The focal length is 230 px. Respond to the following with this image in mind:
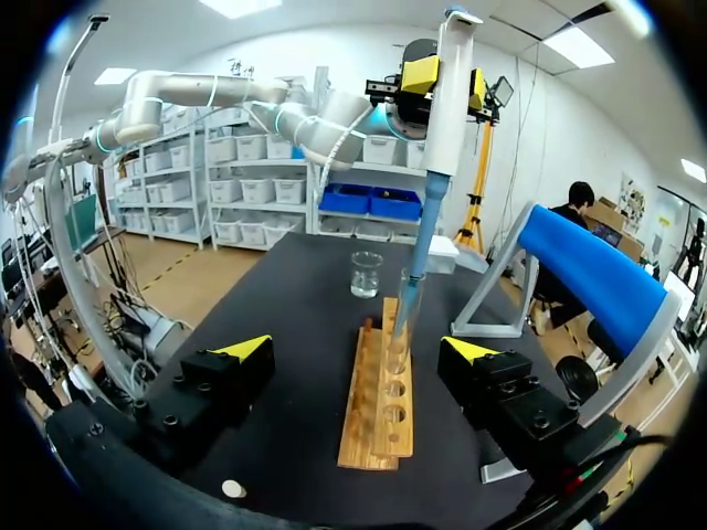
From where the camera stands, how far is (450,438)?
0.213 meters

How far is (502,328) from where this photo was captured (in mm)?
394

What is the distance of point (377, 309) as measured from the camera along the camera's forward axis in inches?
18.23

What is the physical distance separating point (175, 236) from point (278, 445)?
305.1 cm

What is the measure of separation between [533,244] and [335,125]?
36.0 cm

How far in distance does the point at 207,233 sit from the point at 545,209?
9.607 feet

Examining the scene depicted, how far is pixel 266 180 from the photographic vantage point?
6.316ft

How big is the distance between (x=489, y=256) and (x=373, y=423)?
8.917ft

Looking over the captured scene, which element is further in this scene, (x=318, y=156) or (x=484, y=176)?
(x=484, y=176)

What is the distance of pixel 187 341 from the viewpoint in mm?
312

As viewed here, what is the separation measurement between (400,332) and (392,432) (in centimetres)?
9.6

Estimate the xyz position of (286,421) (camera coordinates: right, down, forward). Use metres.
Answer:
(-0.091, 0.208, 0.232)

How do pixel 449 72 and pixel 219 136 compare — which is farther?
pixel 219 136

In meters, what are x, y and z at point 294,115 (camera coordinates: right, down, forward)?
(-0.140, -0.313, 0.430)

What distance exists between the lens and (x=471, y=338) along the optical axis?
390 mm

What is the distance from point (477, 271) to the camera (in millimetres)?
609

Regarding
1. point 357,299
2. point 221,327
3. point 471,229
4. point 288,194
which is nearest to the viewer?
point 221,327

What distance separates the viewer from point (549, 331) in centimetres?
140.2

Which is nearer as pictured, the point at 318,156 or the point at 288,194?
the point at 318,156

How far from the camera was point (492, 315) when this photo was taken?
455mm

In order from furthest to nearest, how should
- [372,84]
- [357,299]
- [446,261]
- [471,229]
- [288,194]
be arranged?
[288,194] → [471,229] → [446,261] → [357,299] → [372,84]

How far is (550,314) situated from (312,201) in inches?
87.96

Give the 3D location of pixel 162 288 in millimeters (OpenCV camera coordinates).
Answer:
(-1737, 276, 1522)
